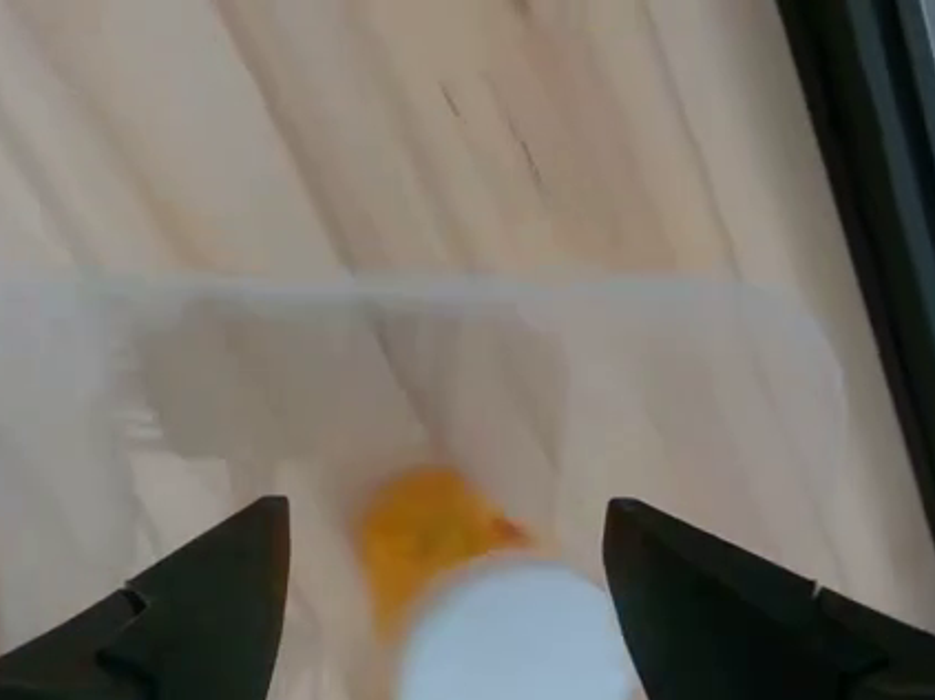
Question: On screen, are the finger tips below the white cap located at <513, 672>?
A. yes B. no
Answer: B

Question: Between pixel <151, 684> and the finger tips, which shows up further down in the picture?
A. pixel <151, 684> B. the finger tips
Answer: A

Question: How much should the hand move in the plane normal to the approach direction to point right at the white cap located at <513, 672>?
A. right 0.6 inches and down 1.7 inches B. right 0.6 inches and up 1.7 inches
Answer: A

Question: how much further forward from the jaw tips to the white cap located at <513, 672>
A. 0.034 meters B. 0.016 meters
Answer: B

